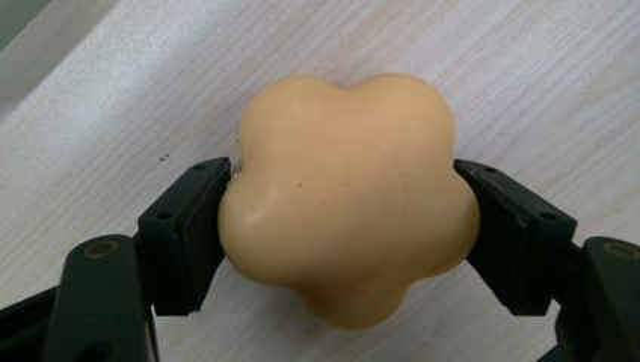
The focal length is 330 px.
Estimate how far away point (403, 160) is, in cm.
6.9
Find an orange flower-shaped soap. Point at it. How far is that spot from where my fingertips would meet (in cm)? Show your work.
Where the fingertips would meet: at (349, 187), depth ≈ 11.2 cm
Orange flower-shaped soap: at (349, 214), depth ≈ 6.7 cm
Forward = object depth − fingertip depth = 6.7 − 11.2 = -4.5 cm
Right of the fingertips ≈ -0.4 cm
Down from the fingertips ≈ 0.5 cm
Straight-line distance = √(forward² + right² + down²) = √((-4.5)² + (-0.4)² + 0.5²) = 4.5 cm
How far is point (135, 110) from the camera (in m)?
0.100
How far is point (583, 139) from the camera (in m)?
0.110
